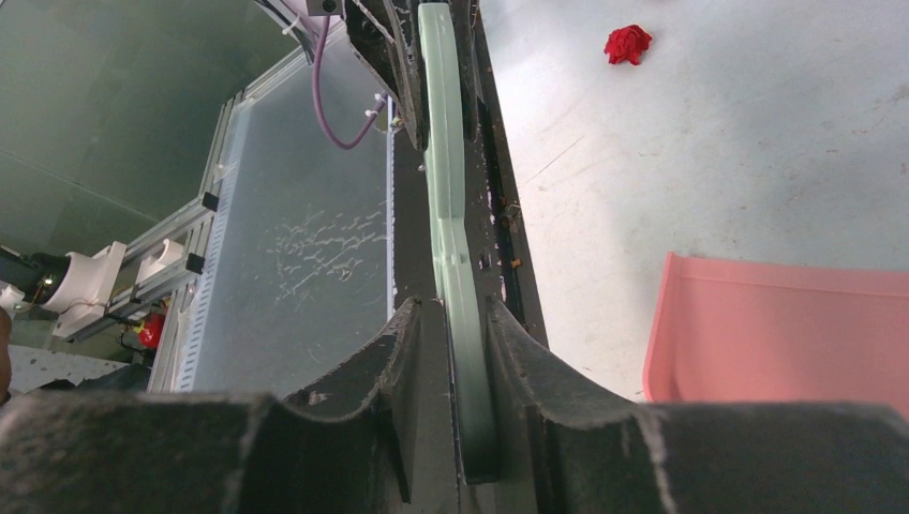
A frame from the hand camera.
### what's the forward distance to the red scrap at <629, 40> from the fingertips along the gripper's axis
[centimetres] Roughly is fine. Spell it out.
Thirty-two centimetres.

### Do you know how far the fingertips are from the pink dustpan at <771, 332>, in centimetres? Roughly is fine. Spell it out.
Twenty-three centimetres.

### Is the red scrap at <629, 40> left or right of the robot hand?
Right.

